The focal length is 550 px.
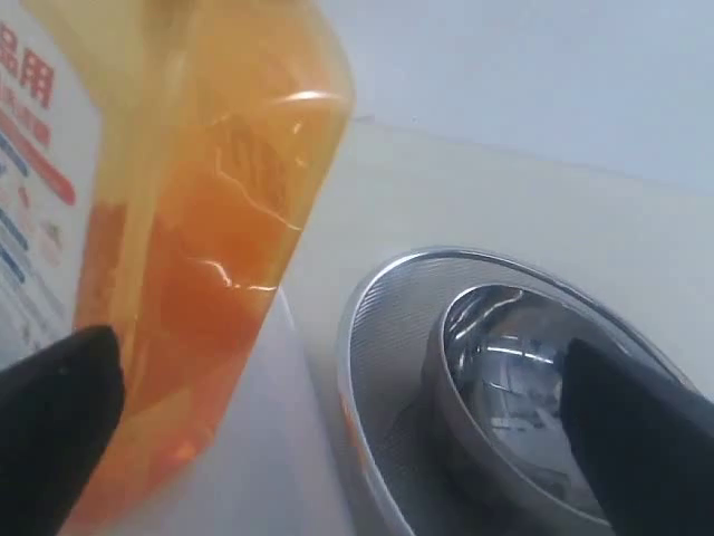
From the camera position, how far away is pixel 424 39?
1.736ft

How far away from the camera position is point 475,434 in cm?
23.4

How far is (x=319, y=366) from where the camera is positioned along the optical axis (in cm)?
31.6

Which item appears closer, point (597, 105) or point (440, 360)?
point (440, 360)

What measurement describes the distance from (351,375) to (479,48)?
0.42 metres

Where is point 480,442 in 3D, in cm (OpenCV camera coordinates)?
(5.3, 8.4, 23.3)

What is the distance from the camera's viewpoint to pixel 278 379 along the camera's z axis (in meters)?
0.30

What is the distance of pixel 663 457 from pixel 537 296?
23.3 cm

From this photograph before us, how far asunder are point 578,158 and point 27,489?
707 millimetres

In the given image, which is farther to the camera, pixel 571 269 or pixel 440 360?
pixel 571 269

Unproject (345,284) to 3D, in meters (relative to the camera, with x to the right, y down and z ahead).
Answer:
(-0.007, 0.028, 0.379)

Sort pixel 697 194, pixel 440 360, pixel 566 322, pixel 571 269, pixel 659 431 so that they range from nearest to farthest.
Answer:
pixel 659 431
pixel 440 360
pixel 566 322
pixel 571 269
pixel 697 194

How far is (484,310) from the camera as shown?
303 millimetres

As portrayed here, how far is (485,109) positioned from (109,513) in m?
0.52

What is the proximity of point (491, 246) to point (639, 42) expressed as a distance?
0.30 metres

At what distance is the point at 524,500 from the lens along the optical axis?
228mm

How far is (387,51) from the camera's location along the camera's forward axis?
530 millimetres

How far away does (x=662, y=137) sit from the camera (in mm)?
700

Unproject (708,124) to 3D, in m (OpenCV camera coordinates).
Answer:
(0.448, -0.150, 0.703)

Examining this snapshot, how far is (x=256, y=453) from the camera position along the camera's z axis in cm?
26.4

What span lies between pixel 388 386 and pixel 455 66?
37.6 cm

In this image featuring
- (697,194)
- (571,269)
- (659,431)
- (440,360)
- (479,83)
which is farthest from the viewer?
(697,194)

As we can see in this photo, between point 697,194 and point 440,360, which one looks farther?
point 697,194
